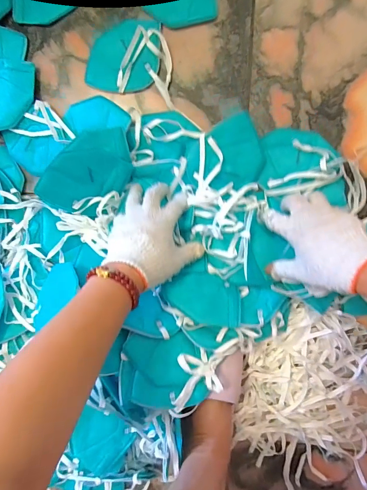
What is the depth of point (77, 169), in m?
0.44
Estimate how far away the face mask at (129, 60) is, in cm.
46.9
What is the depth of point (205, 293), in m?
0.42
